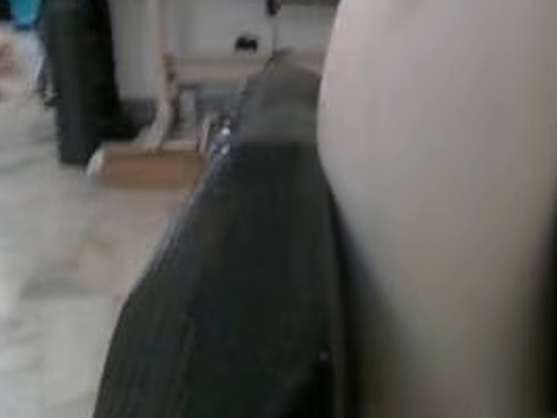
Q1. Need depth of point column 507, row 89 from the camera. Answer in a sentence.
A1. The range from the camera to point column 507, row 89 is 0.063 m.

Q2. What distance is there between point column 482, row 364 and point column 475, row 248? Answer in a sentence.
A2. In the real scene, point column 482, row 364 and point column 475, row 248 are separated by 0.011 m, point to point.

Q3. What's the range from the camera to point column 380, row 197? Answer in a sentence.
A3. The depth at point column 380, row 197 is 0.068 m.

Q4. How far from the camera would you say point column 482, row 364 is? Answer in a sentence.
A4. Point column 482, row 364 is at a depth of 0.074 m.

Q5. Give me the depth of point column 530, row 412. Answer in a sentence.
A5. Looking through the camera, point column 530, row 412 is about 0.077 m away.

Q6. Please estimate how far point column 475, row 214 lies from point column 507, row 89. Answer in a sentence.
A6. The Euclidean distance from point column 475, row 214 to point column 507, row 89 measures 0.010 m.

